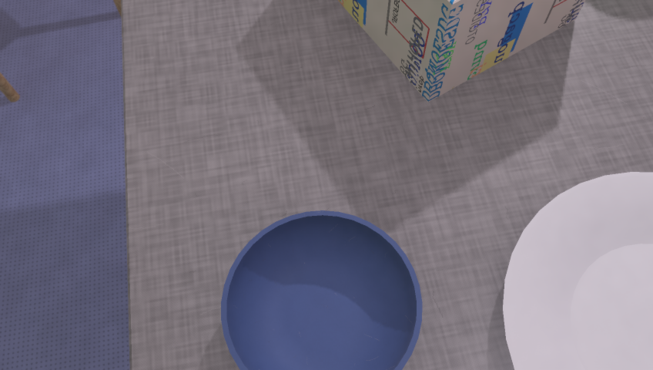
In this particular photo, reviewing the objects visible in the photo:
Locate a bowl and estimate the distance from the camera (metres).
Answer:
[321,297], 0.333 metres

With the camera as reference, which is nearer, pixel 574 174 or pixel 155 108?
pixel 574 174

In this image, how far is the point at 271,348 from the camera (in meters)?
0.32

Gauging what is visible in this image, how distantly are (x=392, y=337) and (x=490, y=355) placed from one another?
58 mm

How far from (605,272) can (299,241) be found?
0.18 metres

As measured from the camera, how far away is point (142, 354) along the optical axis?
1.061 feet

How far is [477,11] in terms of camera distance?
1.108 feet

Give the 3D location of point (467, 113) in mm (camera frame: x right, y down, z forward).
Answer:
(98, -50, 395)

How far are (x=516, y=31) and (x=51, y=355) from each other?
1.16 meters

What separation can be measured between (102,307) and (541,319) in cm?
111.0

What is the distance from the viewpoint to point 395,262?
1.056 feet

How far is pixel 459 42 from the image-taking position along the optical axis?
1.169 feet

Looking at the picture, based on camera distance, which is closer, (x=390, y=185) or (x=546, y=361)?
(x=546, y=361)

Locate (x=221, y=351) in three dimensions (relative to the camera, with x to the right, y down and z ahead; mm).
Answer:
(-60, 95, 324)

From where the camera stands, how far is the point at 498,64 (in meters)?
0.41

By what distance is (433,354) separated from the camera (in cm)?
32.1

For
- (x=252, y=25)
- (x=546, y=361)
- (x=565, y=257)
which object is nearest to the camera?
(x=546, y=361)

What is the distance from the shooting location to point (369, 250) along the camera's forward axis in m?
0.33
